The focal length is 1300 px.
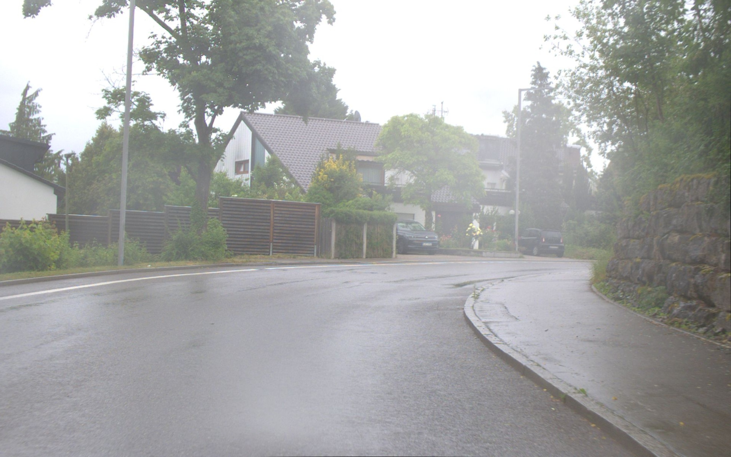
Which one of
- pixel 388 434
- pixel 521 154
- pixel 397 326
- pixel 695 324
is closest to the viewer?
pixel 388 434

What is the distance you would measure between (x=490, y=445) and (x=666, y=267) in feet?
41.4

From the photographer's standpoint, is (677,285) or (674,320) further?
(677,285)

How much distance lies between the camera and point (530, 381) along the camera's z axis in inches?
465

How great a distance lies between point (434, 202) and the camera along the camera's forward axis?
6539 cm

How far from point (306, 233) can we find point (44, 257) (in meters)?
18.8

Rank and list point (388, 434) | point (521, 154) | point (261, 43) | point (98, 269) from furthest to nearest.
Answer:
point (521, 154)
point (261, 43)
point (98, 269)
point (388, 434)

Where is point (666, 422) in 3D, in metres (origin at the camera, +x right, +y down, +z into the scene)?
(2.10, 1.37, 9.03)

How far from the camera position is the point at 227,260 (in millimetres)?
39215

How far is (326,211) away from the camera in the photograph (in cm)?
4974

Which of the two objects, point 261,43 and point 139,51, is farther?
point 261,43

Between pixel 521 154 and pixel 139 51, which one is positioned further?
pixel 521 154

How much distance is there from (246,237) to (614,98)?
18.5 meters

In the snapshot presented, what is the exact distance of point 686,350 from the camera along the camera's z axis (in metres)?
13.4

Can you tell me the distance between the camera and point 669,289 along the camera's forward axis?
19291 mm

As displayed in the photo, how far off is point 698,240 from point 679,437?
10.5 metres

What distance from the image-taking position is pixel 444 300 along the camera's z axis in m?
23.5

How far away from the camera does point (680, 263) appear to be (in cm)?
1984

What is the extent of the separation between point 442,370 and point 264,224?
35427mm

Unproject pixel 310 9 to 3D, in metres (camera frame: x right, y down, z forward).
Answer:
(-1.69, -6.87, 42.03)

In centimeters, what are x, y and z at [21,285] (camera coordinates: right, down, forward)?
(-689, 122, 2628)

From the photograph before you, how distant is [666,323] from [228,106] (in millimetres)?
27234

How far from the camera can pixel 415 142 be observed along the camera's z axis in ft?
224
